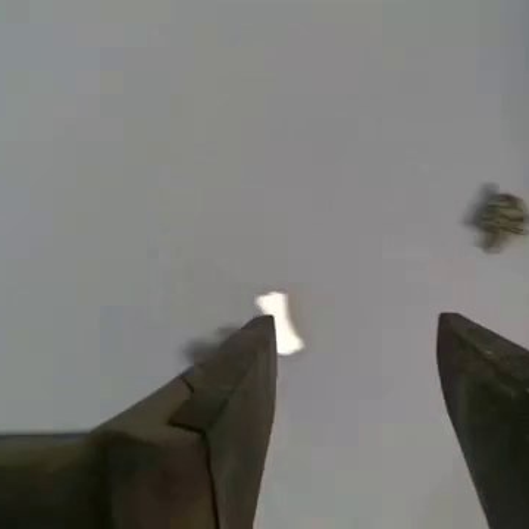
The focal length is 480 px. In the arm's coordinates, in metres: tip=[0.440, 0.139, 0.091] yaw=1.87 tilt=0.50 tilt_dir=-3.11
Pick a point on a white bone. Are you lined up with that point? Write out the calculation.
White bone: at (271, 301)
Where the gripper would land: (304, 333)
Error right in the picture ≈ -0.015 m
Error up in the picture ≈ 0.013 m
Picture right, in the arm's axes = (cos(yaw), sin(yaw)) = (cos(1.87), sin(1.87)) = (-0.295, 0.956)
Picture up, in the arm's axes = (-sin(yaw), cos(yaw)) = (-0.956, -0.295)
Move = error right × picture right + error up × picture up = -0.015 × (-0.295, 0.956) + 0.013 × (-0.956, -0.295) = (-0.008, -0.018) m
New position = tip + move = (0.440, 0.139) + (-0.008, -0.018) = (0.432, 0.121) m
Length of the move = √((-0.008)² + (-0.018)²) = 0.01970 m
Lined up (within 0.02 m)? 0.01970 < 0.02, so yes
